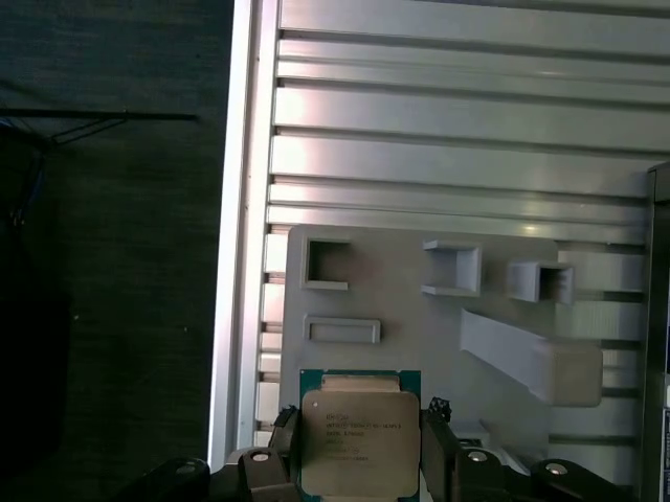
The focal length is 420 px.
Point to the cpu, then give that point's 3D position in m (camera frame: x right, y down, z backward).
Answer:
[359,435], at (0.009, 0.065, -0.150)

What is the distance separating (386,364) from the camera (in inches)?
12.94

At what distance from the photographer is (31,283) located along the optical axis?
114.6 cm

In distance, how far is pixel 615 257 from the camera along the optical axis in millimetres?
340

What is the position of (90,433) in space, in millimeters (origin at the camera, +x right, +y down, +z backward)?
(-679, 494, -1145)

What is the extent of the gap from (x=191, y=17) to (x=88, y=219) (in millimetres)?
643

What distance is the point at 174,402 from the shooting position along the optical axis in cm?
114.9

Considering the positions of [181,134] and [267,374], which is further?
[181,134]

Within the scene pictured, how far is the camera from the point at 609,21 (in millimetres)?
339

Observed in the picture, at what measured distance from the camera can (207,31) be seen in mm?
1169

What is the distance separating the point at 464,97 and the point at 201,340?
1.01 m

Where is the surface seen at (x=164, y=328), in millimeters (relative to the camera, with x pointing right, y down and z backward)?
(-471, 202, -1153)

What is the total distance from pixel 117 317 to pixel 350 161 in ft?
3.45

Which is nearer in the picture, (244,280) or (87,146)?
(244,280)

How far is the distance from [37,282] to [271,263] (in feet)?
3.72

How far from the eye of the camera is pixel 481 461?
107 millimetres

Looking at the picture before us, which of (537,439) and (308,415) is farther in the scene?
(537,439)

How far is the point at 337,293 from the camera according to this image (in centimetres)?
32.8
